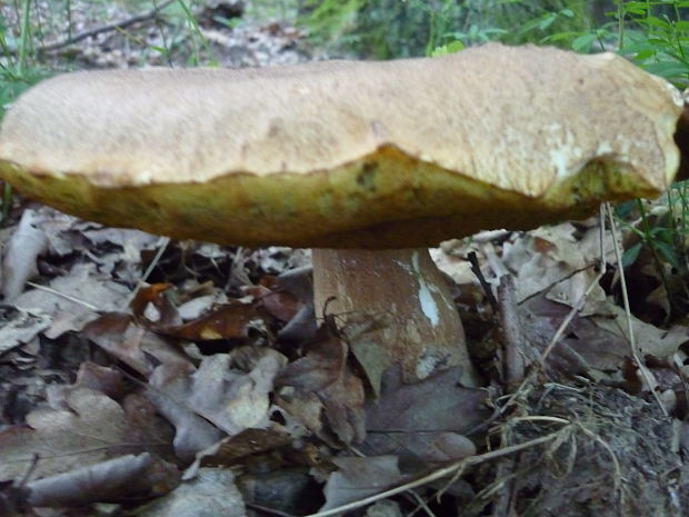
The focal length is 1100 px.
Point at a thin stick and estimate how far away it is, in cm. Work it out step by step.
Position in the image: (629, 322)
Opposite edges: (605, 205), (662, 414)
Span in pixels = √((662 - 605)² + (414 - 205)²) = 217 px
Physical span ≈ 7.5 cm
Distance = focal length · physical span / span in pixels = 1100 · 7.5 / 217 = 38.0 cm
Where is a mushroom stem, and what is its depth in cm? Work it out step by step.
Position in the image: (395, 307)
Opposite edges: (315, 249), (476, 377)
Span in pixels = √((476 - 315)² + (377 - 249)²) = 206 px
Physical span ≈ 7.2 cm
Distance = focal length · physical span / span in pixels = 1100 · 7.2 / 206 = 38.4 cm
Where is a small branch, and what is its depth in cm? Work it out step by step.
Position in the image: (510, 332)
Opposite edges: (506, 275), (510, 390)
Span in pixels = √((510 - 506)² + (390 - 275)²) = 115 px
Physical span ≈ 4.0 cm
Distance = focal length · physical span / span in pixels = 1100 · 4.0 / 115 = 38.3 cm
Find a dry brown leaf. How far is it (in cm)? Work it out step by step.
Position in the image: (106, 483)
Opposite edges: (28, 496), (178, 470)
Span in pixels = √((178 - 28)² + (496 - 470)²) = 152 px
Physical span ≈ 4.5 cm
Distance = focal length · physical span / span in pixels = 1100 · 4.5 / 152 = 32.6 cm
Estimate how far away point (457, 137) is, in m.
0.293
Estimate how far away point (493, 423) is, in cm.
35.1
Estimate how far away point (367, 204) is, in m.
0.297
